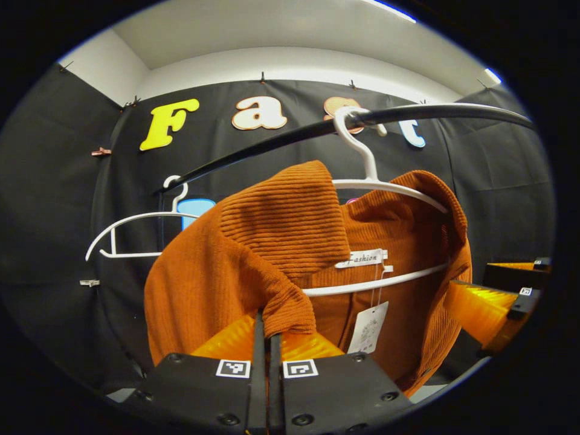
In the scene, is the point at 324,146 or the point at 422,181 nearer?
the point at 422,181

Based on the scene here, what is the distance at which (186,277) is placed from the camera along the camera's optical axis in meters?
0.115

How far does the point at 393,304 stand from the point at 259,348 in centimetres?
17.9

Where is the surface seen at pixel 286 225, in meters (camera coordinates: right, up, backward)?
(-0.002, -0.006, -0.119)

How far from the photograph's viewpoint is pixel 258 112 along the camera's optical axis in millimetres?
762

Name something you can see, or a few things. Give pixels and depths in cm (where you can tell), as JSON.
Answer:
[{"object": "white hanger", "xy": [373, 181]}, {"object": "black rail", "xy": [304, 133], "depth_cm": 19.5}, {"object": "neck label", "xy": [364, 258], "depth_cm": 18.0}, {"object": "orange ribbed garment", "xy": [243, 253], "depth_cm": 11.5}, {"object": "paper swing tag", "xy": [368, 327], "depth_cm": 17.5}]

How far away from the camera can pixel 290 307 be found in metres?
0.107

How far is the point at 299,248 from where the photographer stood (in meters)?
0.116

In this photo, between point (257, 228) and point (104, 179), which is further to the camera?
point (104, 179)

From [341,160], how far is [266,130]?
0.351 m

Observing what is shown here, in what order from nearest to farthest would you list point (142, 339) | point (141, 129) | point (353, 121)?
point (353, 121) < point (142, 339) < point (141, 129)

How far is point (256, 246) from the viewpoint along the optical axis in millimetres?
117

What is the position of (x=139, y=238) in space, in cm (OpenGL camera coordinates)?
(-62.9, -10.3, -63.1)

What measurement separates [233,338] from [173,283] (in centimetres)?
6.6

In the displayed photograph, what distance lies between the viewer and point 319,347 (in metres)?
0.083

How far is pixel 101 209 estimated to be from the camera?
22.79 inches

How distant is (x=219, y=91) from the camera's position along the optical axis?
29.96 inches

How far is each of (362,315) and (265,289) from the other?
0.135 m
